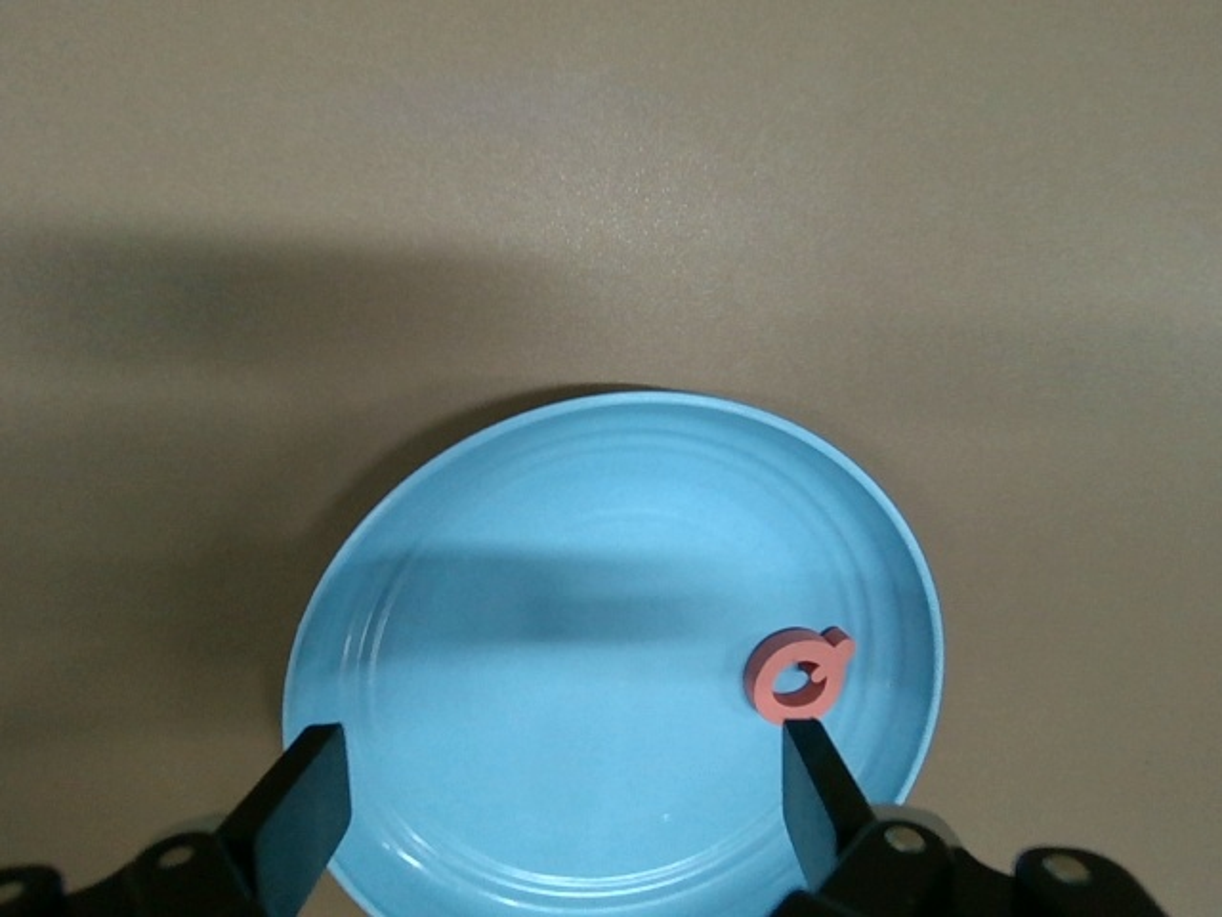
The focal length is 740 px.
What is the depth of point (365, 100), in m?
0.19
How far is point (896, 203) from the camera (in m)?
0.22
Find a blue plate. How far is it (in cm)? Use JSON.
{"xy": [527, 639], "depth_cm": 22.8}
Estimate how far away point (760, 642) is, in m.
0.24
